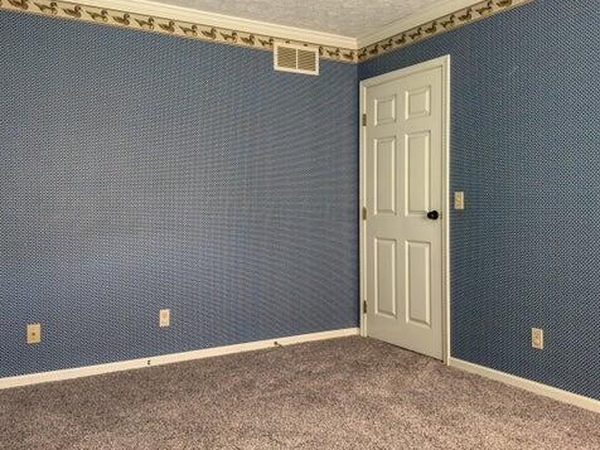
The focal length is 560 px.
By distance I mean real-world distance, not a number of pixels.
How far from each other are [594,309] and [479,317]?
2.47ft

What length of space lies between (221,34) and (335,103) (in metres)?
1.11

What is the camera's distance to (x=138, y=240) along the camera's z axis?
368cm

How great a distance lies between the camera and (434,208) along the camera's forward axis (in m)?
3.88

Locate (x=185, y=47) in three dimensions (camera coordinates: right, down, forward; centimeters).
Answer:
(-81, -125, 385)

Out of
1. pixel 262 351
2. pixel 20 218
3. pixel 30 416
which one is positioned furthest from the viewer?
pixel 262 351

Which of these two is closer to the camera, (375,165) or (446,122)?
(446,122)

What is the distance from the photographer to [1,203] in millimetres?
3251

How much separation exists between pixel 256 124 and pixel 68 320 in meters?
1.91

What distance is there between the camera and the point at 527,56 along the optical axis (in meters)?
3.26

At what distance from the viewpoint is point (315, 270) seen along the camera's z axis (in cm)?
445

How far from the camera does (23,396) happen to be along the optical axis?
310 centimetres

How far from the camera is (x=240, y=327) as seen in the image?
4.11 meters

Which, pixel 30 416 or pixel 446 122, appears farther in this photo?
pixel 446 122

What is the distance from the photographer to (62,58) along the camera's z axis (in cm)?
341

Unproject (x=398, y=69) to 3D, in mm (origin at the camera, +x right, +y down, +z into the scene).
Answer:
(742, -1168, 4170)

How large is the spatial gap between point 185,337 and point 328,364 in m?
1.01

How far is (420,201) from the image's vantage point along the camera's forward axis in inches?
158

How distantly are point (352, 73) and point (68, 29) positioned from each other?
224cm

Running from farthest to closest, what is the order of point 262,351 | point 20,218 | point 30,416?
1. point 262,351
2. point 20,218
3. point 30,416

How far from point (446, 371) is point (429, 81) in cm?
197

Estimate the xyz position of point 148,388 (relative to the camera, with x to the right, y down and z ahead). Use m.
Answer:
(-0.89, 0.96, 3.25)

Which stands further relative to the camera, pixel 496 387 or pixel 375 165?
pixel 375 165
